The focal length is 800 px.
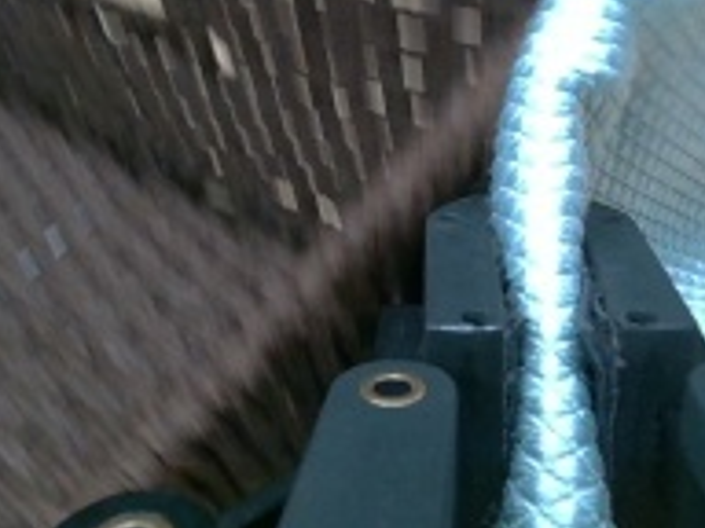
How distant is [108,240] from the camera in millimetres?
287

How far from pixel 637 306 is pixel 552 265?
1.4cm

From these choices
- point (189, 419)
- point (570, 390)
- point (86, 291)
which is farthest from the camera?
point (86, 291)

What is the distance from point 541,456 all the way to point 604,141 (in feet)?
0.18

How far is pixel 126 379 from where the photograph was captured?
0.807 ft

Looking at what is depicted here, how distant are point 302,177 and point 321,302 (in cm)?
14.0

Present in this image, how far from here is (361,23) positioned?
0.20 meters

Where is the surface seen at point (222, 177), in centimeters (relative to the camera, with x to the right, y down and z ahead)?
(-4.4, -3.0, 28.4)

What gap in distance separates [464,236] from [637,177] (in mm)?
54

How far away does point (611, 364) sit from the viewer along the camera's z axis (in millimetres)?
78

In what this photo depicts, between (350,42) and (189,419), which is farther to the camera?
(350,42)

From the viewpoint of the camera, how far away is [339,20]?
20.3 cm

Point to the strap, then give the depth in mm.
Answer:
(651, 31), 111 mm

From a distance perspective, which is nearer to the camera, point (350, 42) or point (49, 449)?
point (350, 42)

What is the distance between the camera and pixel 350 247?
110 millimetres

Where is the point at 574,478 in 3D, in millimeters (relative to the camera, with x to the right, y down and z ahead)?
(23, 22, 80)

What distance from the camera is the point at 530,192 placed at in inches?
3.71

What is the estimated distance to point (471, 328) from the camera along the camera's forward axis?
0.08 m
